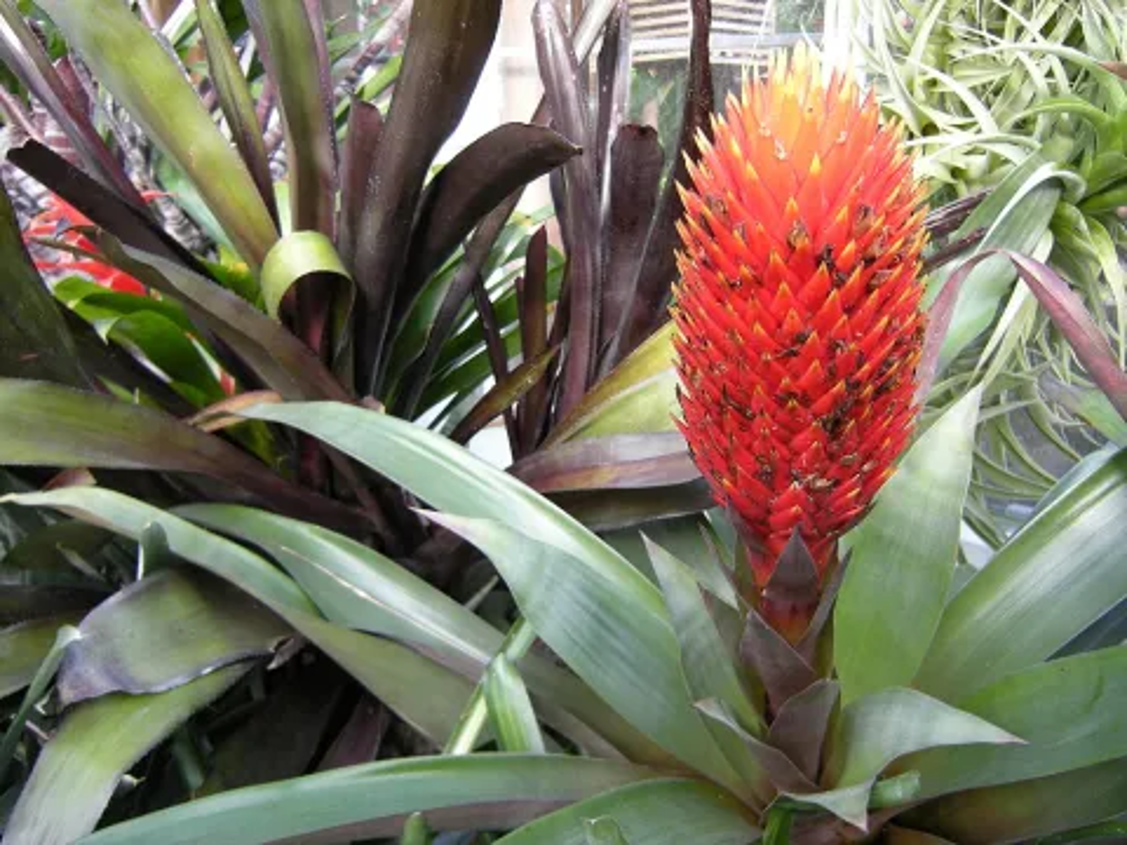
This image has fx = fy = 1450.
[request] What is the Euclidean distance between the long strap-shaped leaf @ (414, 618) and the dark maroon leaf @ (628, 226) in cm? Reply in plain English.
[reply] Straight-line distance, the long strap-shaped leaf @ (414, 618) to the dark maroon leaf @ (628, 226): 20.9 cm.
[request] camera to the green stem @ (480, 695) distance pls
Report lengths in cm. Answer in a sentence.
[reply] The range from the camera to the green stem @ (480, 695) is 48.6 cm.
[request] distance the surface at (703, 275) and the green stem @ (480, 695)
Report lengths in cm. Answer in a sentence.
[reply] Between the surface at (703, 275) and the green stem @ (480, 695), the distance is 17.5 cm.
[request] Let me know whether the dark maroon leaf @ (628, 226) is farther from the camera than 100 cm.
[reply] no
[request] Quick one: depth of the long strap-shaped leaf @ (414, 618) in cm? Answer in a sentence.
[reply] The long strap-shaped leaf @ (414, 618) appears at a camera distance of 53.1 cm.
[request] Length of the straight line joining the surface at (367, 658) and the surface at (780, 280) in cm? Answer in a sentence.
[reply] The Euclidean distance from the surface at (367, 658) to the surface at (780, 280) measures 22.0 cm.
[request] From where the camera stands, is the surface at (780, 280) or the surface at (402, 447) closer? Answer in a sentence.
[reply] In this photo, of the surface at (780, 280) and the surface at (402, 447), the one closer to the camera is the surface at (780, 280).
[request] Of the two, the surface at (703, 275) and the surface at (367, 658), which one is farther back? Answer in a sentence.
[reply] In this photo, of the surface at (703, 275) and the surface at (367, 658), the more distant one is the surface at (367, 658).
